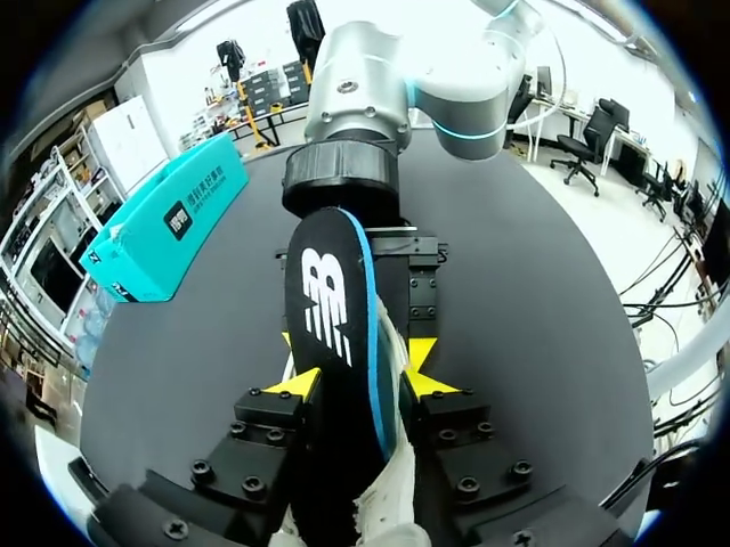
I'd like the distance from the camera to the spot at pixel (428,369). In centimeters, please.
About 20.1 cm.
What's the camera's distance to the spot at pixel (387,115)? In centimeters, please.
About 15.4 cm.
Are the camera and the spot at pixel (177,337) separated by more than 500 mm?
No.
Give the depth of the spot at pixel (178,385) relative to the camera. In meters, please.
About 0.217 m.
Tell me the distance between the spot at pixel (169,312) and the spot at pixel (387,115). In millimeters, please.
About 408 mm.
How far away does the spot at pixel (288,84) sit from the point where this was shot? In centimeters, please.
About 181.2 cm.
